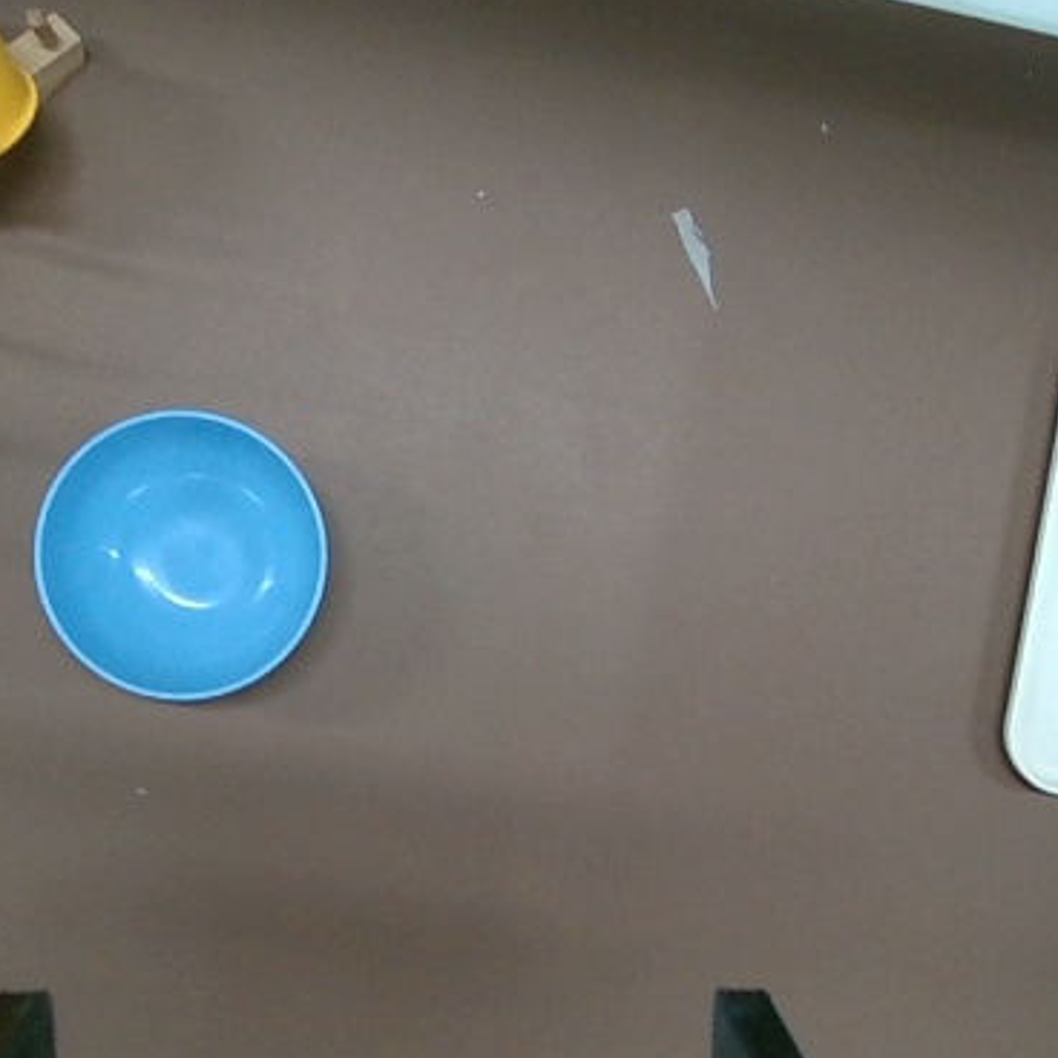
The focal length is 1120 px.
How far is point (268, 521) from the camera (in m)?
0.547
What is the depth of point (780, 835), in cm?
58.5
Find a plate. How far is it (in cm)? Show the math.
Pixel: (182, 536)
Edge pixels: (35, 554), (326, 554)
Size in pixels = 326 - 35 = 291 px
Physical size ≈ 13.3 cm
Distance from the camera = focal length × physical size / size in pixels = 1120 × 13.3 / 291 = 51.2 cm
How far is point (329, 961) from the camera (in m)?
0.573
